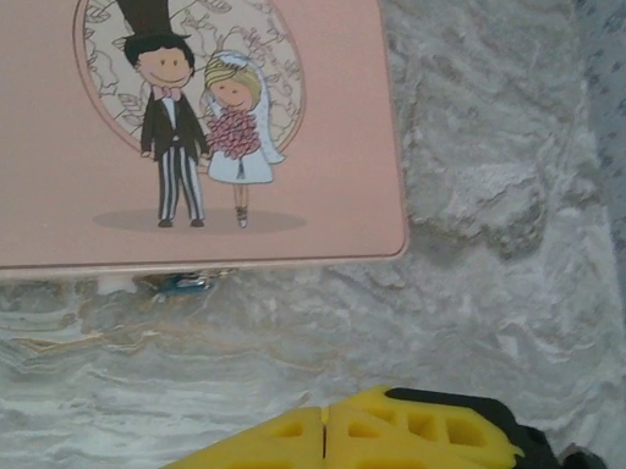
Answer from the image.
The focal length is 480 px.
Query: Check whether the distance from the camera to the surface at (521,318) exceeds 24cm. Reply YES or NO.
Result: YES
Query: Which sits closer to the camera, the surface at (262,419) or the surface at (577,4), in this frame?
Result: surface at (262,419)
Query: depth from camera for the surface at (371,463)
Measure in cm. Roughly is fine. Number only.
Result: 7
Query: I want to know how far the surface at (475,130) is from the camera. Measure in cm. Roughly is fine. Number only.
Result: 49
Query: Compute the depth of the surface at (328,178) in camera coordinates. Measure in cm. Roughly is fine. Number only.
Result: 28
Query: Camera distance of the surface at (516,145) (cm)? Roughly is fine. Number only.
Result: 52
